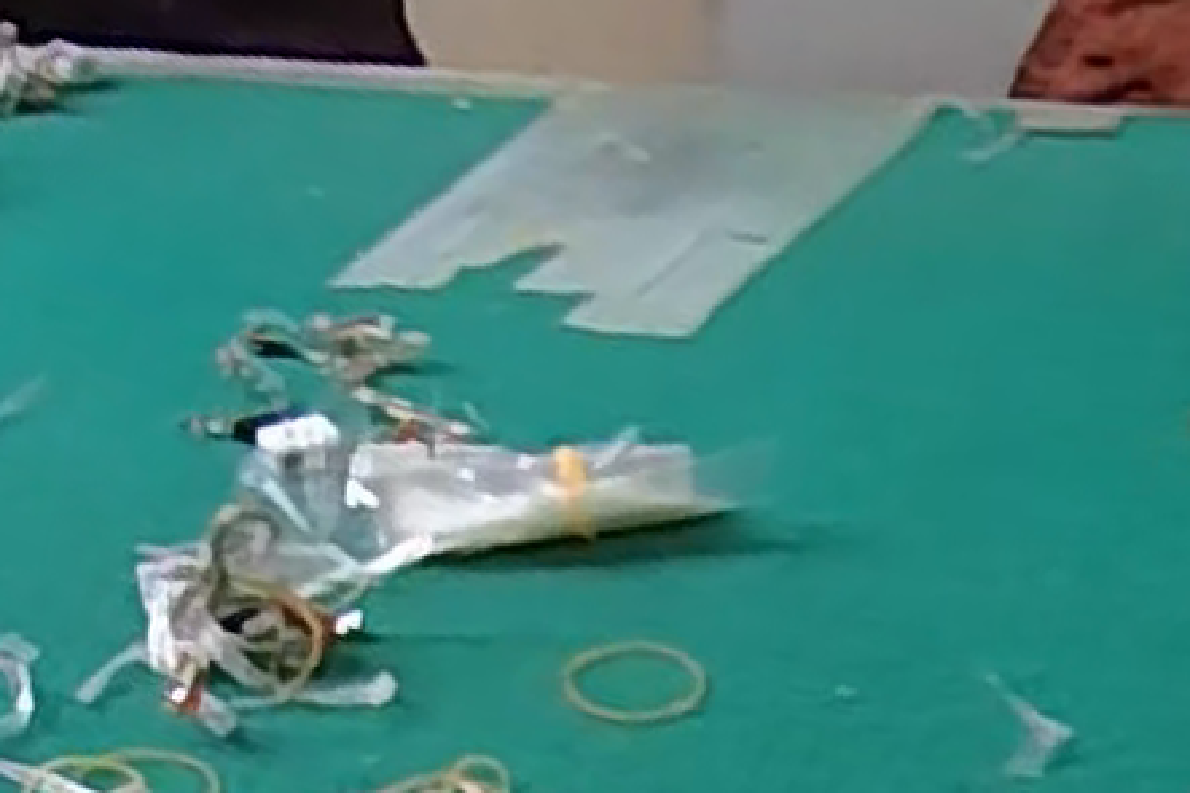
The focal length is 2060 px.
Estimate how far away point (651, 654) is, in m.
0.617
